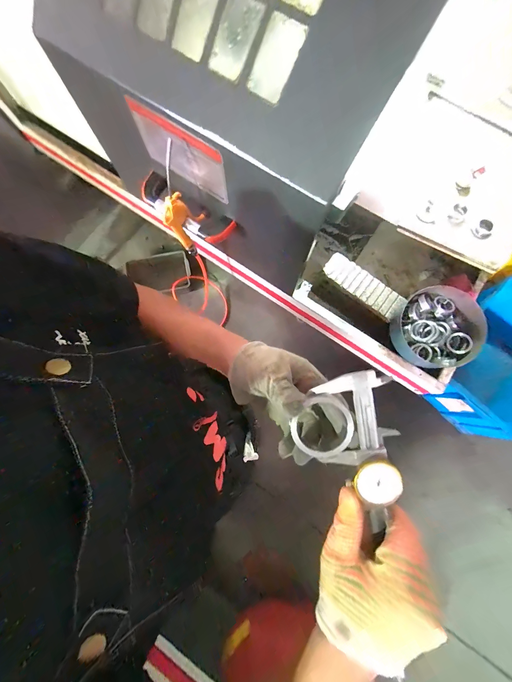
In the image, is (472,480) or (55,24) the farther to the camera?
(472,480)

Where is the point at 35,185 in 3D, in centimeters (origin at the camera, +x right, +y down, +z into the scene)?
(-122.3, -86.5, 149.4)

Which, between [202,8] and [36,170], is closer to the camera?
[202,8]

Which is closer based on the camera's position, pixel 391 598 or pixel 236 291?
pixel 391 598

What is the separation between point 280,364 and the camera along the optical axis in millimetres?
255

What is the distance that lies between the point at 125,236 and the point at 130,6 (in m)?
1.40

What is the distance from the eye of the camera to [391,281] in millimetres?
872

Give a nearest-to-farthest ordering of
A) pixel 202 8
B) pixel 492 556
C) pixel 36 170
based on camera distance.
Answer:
pixel 202 8
pixel 492 556
pixel 36 170

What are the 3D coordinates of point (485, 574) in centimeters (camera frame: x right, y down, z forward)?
(116.1, 118.0, 136.2)

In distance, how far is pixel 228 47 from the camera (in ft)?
1.16

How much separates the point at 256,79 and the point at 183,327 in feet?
1.10

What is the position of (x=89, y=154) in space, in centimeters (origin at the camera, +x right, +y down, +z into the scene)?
(-50.5, -56.5, 81.6)

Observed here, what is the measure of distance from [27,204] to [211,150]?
1.68 m

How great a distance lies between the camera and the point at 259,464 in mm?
488

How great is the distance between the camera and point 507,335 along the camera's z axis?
129.1 cm

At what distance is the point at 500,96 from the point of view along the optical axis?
33.43 inches

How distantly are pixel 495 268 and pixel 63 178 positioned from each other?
201.4cm

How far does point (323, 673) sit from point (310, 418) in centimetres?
19.5

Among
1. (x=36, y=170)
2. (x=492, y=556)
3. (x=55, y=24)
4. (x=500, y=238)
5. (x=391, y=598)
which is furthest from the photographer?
(x=36, y=170)

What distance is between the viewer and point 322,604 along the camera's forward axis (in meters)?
0.23

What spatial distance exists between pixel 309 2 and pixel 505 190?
692mm

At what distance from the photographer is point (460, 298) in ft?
2.16

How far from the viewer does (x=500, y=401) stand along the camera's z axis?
1.25 metres
